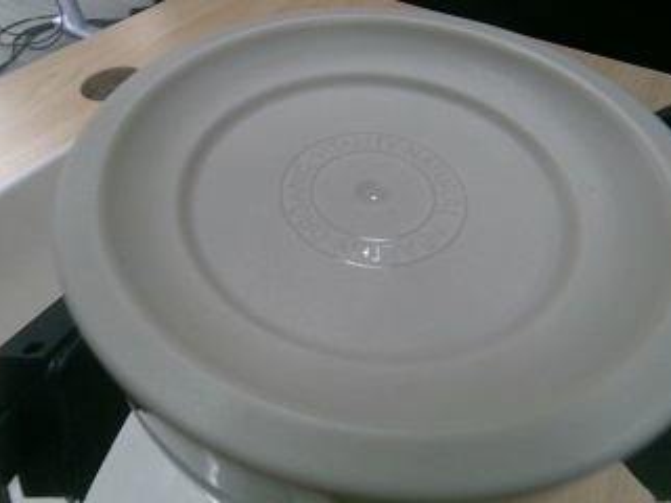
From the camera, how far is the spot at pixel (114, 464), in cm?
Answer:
Its depth is about 17 cm.
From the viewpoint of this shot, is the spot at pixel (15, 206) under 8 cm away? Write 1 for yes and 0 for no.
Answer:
0
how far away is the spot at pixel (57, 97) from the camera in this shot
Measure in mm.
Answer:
I'd estimate 330 mm.
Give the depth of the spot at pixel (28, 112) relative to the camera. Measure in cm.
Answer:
That's 32 cm.
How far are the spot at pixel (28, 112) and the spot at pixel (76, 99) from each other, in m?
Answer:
approx 0.03 m
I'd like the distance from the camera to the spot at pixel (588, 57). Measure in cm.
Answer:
36 cm from the camera.
